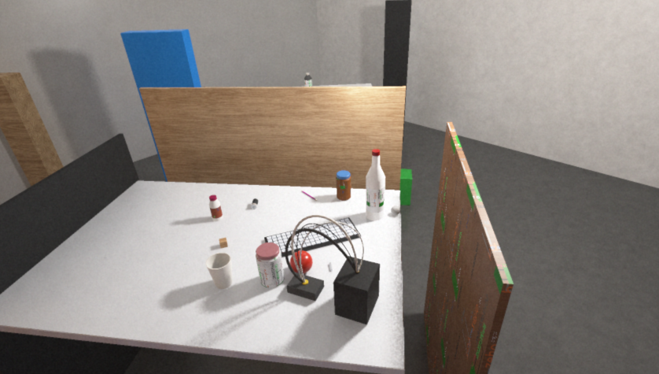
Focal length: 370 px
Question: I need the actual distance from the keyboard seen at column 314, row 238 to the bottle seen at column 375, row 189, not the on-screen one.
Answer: 0.31 m

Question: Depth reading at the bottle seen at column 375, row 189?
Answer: 1.45 m

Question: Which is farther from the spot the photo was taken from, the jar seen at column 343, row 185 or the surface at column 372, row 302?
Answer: The jar seen at column 343, row 185

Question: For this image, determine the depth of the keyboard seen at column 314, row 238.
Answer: 1.42 m

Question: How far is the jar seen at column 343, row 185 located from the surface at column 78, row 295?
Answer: 1.05 m

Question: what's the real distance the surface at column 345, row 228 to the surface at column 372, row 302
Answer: 0.41 m

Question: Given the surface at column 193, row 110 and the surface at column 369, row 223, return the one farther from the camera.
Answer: The surface at column 193, row 110

